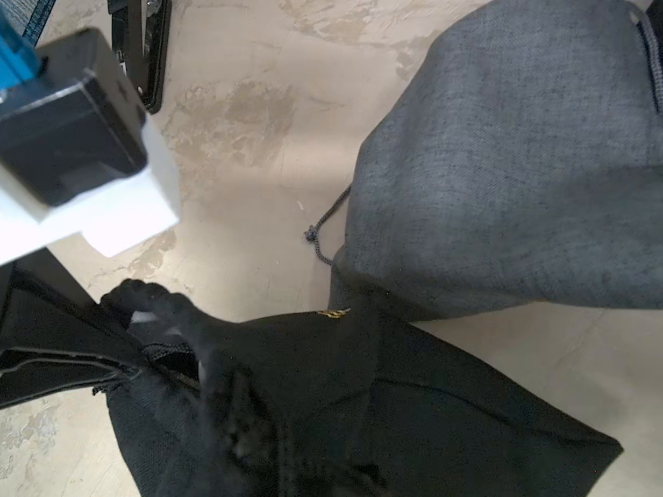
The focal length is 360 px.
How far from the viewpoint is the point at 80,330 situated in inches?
5.28

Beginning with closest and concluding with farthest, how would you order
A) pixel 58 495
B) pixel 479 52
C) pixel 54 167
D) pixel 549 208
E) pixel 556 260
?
pixel 54 167 → pixel 556 260 → pixel 549 208 → pixel 479 52 → pixel 58 495

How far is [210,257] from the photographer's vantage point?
31.2 cm

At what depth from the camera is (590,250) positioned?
151mm

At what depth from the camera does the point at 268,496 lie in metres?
0.07

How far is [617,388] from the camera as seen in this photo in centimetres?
22.5

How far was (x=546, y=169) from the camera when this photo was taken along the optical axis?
0.668 ft

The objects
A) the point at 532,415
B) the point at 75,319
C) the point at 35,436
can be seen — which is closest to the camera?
the point at 75,319

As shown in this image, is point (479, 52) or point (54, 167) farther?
point (479, 52)

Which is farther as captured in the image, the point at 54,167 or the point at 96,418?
the point at 96,418

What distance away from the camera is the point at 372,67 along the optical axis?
0.33 meters

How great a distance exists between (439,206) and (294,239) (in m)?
0.13

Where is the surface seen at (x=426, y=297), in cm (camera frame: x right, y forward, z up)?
(5.2, 21.2, -2.6)

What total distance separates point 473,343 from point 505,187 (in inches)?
3.93

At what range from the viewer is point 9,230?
81 mm

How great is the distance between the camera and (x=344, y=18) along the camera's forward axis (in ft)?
1.15

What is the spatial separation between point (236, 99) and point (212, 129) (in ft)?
0.12

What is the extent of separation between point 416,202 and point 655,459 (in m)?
0.18

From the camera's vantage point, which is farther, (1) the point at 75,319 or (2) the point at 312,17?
(2) the point at 312,17

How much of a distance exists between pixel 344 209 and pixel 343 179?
0.081 feet

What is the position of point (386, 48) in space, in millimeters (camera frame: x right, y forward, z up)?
(46, 331, 164)

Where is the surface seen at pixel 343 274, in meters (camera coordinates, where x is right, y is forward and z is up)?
(0.007, 0.253, -0.017)

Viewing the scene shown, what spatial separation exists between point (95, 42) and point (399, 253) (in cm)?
16.1
